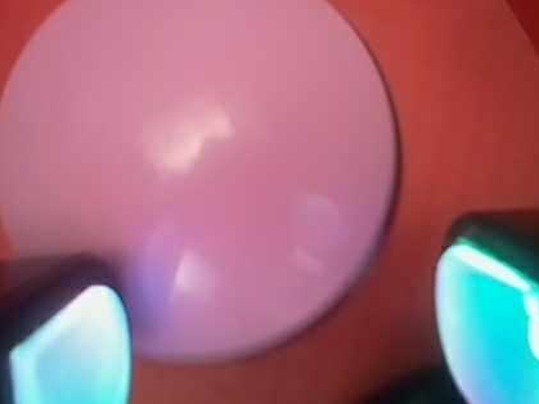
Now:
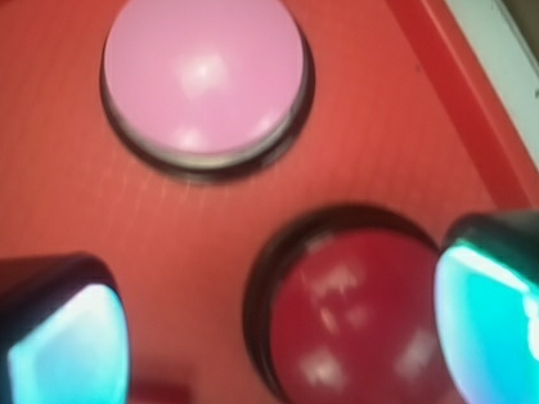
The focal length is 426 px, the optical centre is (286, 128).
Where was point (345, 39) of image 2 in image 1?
[439, 60]
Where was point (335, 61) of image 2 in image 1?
[425, 100]
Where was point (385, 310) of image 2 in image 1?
out of view
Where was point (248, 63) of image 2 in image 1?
[286, 145]
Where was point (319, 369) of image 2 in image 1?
out of view
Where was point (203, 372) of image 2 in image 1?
out of view
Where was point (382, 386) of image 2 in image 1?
out of view
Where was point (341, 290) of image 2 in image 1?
out of view
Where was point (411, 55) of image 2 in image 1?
out of view
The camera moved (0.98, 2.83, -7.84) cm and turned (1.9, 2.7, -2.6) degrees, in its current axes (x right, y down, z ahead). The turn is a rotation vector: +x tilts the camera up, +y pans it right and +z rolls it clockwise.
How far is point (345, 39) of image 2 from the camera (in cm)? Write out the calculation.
In image 1: (439, 60)
Lens distortion: small
Corrected for the turn = (439, 60) rotated by (-1.9, -2.7, 2.6) degrees = (419, 82)
Shift in x = 419 − 345 = 74 px
Pixels from centre = 419 − 286 = 133 px
Depth = (focal length × move right − pixels from centre × move ahead) ÷ shift = (426 × 0.98 − 133 × (-7.84)) ÷ 74 = (417.48 − (-1042.72)) ÷ 74 = 1460.2 ÷ 74 = 19.7 cm
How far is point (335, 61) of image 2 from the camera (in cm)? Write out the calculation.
In image 1: (425, 100)
Lens distortion: small
Corrected for the turn = (425, 100) rotated by (-1.9, -2.7, 2.6) degrees = (404, 120)
Shift in x = 404 − 335 = 69 px
Pixels from centre = 404 − 286 = 118 px
Depth = (focal length × move right − pixels from centre × move ahead) ÷ shift = (426 × 0.98 − 118 × (-7.84)) ÷ 69 = (417.48 − (-925.12)) ÷ 69 = 1342.6 ÷ 69 = 19.5 cm
